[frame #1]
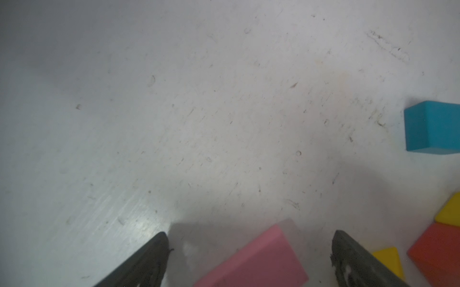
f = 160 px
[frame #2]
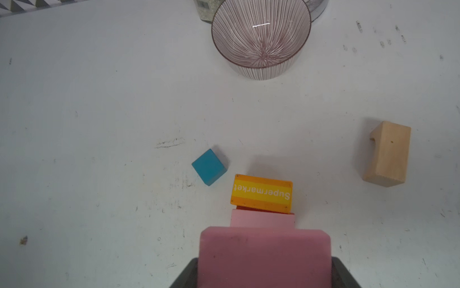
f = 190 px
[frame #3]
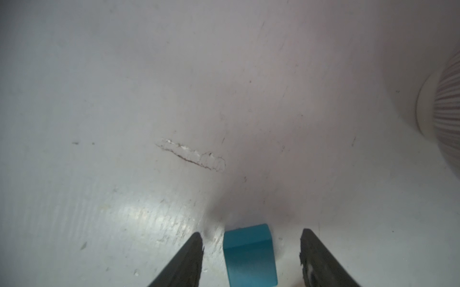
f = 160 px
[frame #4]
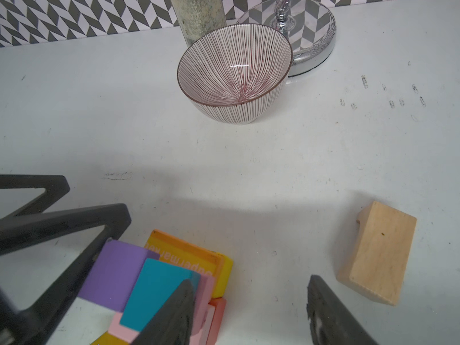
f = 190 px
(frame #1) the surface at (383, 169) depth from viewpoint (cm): 10.9
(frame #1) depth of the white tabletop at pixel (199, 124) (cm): 10.6
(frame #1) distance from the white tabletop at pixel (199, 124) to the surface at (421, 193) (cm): 15.4
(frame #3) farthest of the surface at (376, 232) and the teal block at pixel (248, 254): surface at (376, 232)
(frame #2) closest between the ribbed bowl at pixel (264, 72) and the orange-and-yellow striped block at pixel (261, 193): orange-and-yellow striped block
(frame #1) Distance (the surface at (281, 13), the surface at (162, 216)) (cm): 15.9
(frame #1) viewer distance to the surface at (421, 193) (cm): 10.8
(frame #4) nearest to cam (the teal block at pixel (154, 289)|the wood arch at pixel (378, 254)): teal block
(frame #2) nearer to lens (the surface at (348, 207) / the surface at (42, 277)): surface at (348, 207)
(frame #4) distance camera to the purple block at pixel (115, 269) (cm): 10.7
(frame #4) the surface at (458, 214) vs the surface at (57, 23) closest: surface at (458, 214)
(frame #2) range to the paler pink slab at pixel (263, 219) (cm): 15.9
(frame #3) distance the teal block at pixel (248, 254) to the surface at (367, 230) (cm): 8.7
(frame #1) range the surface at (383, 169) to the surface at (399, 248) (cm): 4.7
